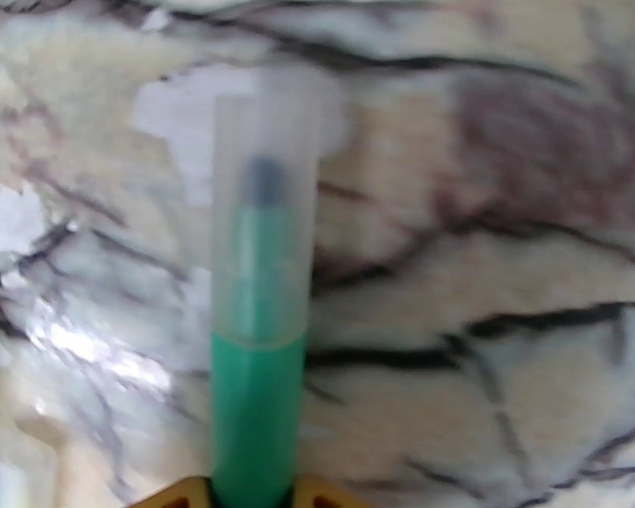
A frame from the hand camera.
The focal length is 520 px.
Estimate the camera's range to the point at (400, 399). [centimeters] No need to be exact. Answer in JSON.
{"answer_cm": 10}

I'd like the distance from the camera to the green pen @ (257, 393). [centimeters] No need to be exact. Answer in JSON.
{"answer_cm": 8}

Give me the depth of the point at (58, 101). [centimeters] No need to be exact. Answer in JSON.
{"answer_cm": 8}

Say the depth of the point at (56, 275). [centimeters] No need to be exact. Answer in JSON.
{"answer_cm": 9}

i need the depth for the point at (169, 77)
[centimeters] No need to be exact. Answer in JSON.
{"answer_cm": 8}

